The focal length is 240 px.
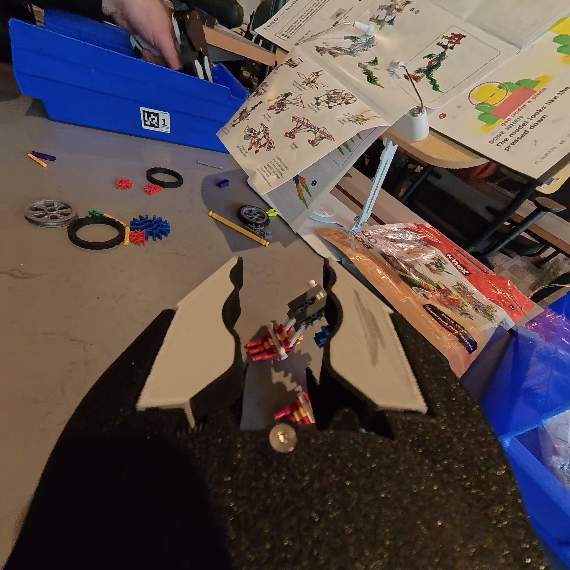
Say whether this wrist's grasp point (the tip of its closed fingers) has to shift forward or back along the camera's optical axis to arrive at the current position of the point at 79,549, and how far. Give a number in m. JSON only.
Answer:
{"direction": "back", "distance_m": 0.115}

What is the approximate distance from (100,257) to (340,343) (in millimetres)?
238

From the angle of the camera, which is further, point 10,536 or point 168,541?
point 10,536

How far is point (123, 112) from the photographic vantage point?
361 millimetres

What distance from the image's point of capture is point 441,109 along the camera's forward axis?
9.33 inches

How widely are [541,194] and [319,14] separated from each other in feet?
6.111

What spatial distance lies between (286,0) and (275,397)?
137.1cm

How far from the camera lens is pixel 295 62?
28.2 cm

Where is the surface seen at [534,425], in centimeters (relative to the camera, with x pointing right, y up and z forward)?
(15.7, -8.8, 15.0)

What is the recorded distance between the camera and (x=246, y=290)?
0.249 m

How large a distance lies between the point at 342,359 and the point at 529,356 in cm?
28.8

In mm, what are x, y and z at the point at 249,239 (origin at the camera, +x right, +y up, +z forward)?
(-46, 58, 307)

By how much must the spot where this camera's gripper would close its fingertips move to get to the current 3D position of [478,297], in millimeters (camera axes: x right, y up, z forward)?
(312, -36, 234)

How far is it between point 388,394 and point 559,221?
6.874ft

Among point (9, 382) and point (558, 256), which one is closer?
point (9, 382)

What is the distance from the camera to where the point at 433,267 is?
1.292 ft

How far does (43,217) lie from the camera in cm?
22.3

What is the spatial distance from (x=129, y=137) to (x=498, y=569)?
1.732 ft

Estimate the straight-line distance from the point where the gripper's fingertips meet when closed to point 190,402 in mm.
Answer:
104

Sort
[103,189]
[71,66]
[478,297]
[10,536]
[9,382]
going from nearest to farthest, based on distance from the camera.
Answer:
[10,536] < [9,382] < [103,189] < [71,66] < [478,297]

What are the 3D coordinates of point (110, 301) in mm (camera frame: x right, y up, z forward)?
(-142, -14, 195)

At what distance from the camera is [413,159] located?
5.170ft

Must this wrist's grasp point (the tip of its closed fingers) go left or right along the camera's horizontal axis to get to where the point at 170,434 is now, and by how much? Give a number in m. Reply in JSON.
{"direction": "left", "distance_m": 0.027}

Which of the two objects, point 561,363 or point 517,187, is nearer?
point 561,363

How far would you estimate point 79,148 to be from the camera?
1.057 feet

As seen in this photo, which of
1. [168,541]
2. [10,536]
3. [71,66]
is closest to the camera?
[168,541]

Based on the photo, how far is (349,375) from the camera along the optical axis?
0.069 metres
